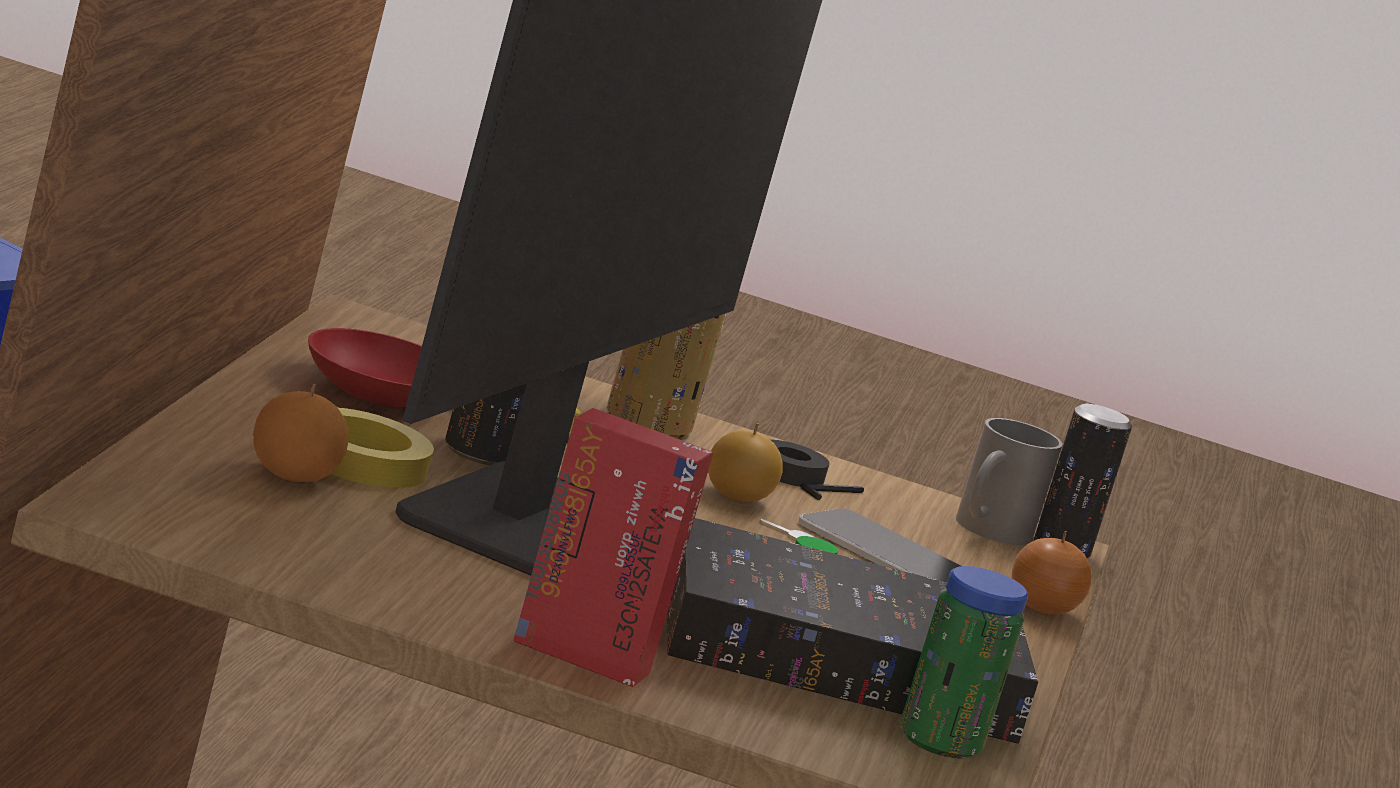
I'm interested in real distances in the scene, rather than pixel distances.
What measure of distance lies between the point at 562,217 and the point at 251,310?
0.573 m

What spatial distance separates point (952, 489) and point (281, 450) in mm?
3952

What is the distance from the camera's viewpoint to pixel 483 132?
2.642m

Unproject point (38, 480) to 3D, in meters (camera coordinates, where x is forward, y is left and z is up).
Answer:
(2.835, 0.501, -0.066)

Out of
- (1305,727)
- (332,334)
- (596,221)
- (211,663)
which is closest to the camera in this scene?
(596,221)

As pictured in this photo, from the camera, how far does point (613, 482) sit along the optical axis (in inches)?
106.66

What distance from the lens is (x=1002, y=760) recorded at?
2.799 m

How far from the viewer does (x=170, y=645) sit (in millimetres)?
3406

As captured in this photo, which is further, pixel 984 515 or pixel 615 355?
pixel 615 355

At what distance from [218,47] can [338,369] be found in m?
0.352

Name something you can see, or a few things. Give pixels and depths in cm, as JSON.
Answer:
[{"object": "phone", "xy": [876, 543], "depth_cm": 319.6}, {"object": "monitor", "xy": [596, 222], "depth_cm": 288.7}]

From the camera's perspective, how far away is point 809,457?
335.2 centimetres

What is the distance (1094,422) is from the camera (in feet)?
10.793

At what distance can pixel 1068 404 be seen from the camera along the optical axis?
24.947 ft

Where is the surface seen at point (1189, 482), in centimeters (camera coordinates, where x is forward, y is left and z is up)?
(728.7, -95.3, -17.2)

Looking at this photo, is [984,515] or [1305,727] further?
[1305,727]

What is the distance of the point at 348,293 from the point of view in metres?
6.946

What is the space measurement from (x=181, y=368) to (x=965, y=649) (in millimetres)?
772
